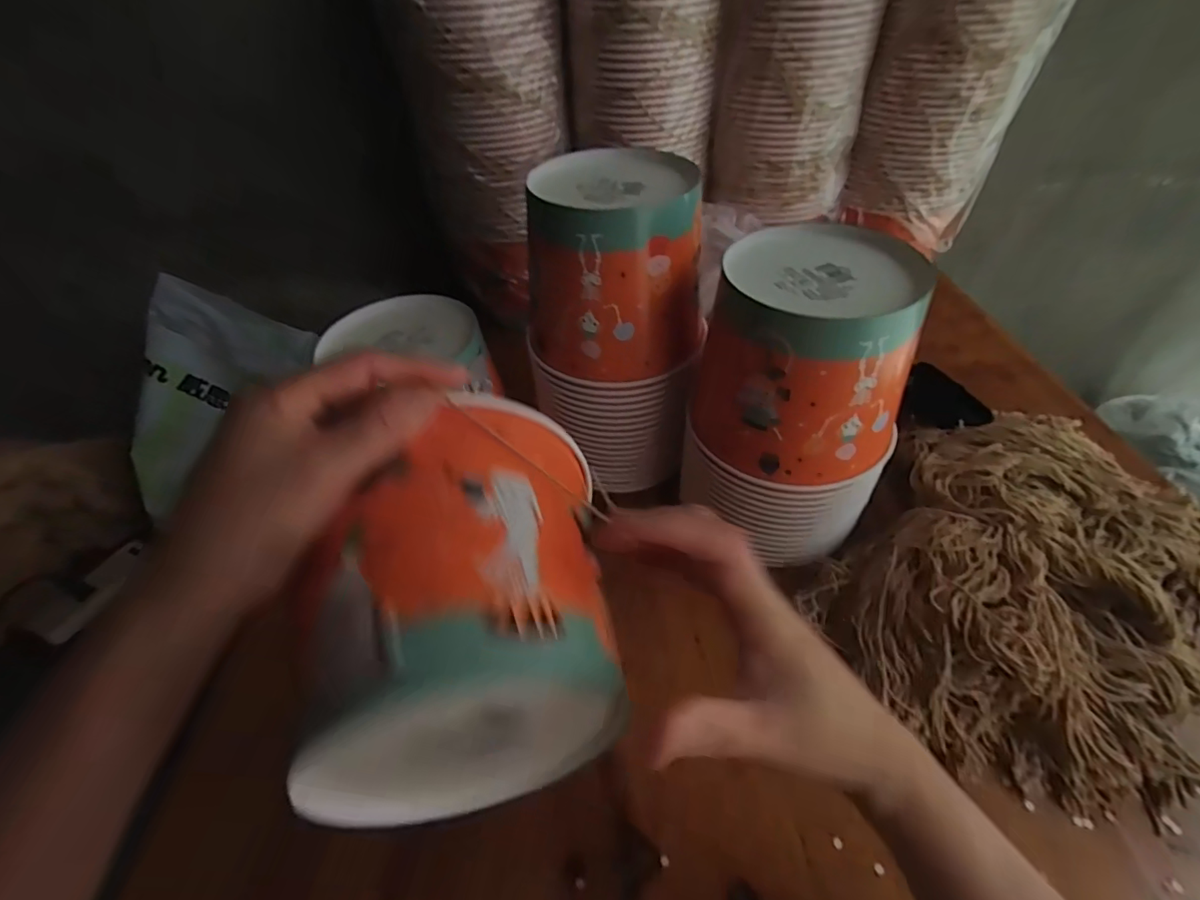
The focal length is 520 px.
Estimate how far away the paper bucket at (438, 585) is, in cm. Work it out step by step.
Opposite edges: (455, 394), (455, 817)
Real size ≈ 20.0 cm
Size in pixels = 817 − 394 = 423 px
Distance = focal length × real size / size in pixels = 520 × 20.0 / 423 = 24.6 cm
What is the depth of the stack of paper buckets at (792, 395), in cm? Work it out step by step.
Opposite edges: (849, 225), (766, 564)
Real size ≈ 27.3 cm
Size in pixels = √((849 − 766)² + (564 − 225)²) = 349 px
Distance = focal length × real size / size in pixels = 520 × 27.3 / 349 = 40.7 cm
